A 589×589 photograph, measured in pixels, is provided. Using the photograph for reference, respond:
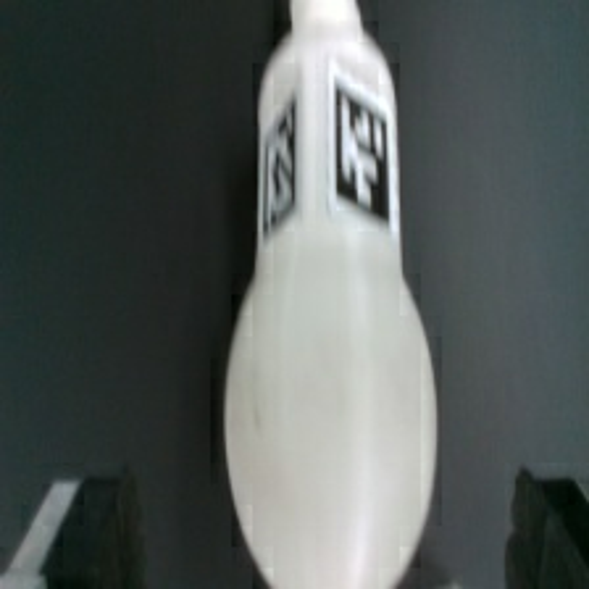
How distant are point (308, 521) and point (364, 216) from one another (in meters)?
0.05

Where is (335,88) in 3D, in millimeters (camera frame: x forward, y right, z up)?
(117, 10, 32)

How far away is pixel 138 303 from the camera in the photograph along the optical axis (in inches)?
5.89

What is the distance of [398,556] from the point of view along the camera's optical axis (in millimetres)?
98

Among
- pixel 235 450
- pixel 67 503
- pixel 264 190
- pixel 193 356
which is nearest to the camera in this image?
pixel 67 503

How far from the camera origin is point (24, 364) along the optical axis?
14.5cm

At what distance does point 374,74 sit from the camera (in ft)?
0.40

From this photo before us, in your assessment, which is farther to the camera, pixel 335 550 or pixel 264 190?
pixel 264 190

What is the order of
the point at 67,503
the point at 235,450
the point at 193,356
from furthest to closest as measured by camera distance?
the point at 193,356 → the point at 235,450 → the point at 67,503

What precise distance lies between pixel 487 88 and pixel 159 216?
13.1cm

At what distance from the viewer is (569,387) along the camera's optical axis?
0.516 feet

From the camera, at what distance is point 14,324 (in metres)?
0.15

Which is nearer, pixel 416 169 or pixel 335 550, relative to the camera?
pixel 335 550

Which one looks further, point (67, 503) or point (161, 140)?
point (161, 140)

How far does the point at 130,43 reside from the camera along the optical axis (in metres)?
0.16

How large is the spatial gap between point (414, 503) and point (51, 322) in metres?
0.13

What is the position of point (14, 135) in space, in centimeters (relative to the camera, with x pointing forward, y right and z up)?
(15.2, -10.4, 3.2)

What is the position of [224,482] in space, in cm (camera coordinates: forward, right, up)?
(14.6, -2.6, -3.8)

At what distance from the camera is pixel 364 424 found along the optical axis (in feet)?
0.30

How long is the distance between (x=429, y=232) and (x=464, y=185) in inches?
0.70

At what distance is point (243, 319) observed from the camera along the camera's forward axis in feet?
0.36

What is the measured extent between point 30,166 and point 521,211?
0.608 ft

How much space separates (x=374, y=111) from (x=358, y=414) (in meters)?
0.06
